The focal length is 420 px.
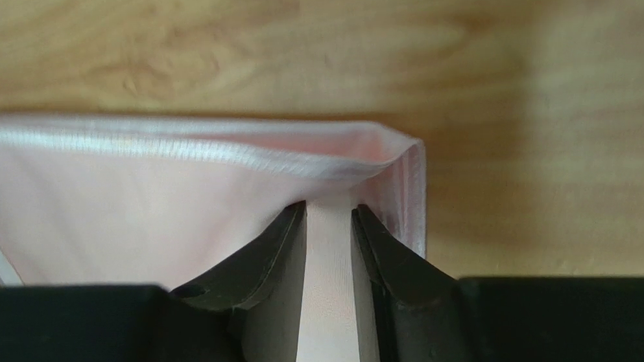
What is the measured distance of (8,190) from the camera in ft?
0.757

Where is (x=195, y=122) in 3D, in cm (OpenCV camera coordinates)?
(-4.9, -2.3, 16.2)

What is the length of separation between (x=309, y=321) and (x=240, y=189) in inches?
2.70

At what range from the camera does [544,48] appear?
10.9 centimetres

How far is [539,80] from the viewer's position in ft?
0.371

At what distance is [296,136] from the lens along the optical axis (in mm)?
148

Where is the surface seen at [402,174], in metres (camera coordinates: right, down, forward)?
(0.027, -0.002, 0.141)

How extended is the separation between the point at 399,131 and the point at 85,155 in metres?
0.147

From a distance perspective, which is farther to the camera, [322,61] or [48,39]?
[48,39]

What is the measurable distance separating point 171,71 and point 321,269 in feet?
0.320

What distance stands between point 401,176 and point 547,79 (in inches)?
2.07

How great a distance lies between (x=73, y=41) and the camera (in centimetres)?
16.7

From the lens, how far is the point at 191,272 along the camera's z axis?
206 millimetres

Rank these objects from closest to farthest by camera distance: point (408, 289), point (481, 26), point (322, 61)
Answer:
1. point (408, 289)
2. point (481, 26)
3. point (322, 61)

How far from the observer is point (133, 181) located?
0.191 meters

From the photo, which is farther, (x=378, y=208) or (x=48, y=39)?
(x=48, y=39)

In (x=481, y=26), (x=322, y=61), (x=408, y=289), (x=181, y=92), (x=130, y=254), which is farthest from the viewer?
(x=130, y=254)

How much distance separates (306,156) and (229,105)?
0.114 feet

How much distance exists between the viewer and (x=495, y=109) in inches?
4.76

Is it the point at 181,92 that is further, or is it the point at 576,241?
the point at 181,92

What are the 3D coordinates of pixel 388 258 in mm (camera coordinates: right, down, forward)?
(15, 17, 94)

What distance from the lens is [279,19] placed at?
132 millimetres

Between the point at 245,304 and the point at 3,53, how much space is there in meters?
0.194
